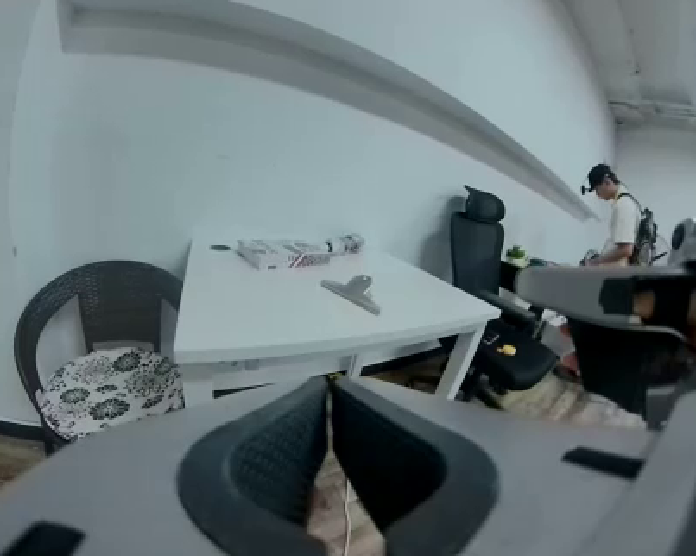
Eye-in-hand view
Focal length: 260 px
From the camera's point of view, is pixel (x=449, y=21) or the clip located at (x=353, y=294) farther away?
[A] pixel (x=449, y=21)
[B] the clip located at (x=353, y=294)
[A]
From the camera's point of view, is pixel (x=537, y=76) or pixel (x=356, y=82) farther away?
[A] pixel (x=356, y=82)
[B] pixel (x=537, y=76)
[B]
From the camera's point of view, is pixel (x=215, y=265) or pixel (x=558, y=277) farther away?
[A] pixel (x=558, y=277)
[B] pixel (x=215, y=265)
[B]
